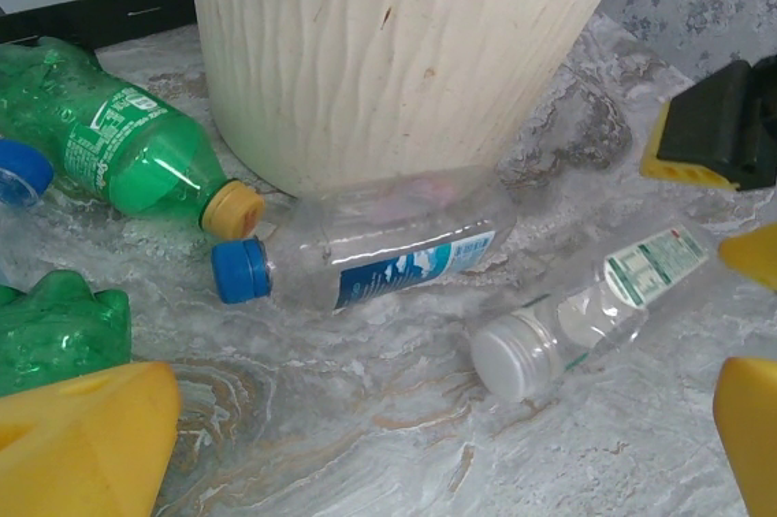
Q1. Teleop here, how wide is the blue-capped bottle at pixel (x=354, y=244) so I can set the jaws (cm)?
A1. About 6.0 cm across.

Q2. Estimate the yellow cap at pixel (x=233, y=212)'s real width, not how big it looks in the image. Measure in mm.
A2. It's about 27 mm across.

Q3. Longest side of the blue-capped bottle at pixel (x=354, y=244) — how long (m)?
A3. Probably 0.162 m.

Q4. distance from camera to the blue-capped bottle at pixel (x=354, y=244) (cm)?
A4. Around 26.6 cm.

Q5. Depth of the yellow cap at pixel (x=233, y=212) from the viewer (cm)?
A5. It's about 27.3 cm away.

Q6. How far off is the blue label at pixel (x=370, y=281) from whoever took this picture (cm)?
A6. 27.0 cm, roughly.

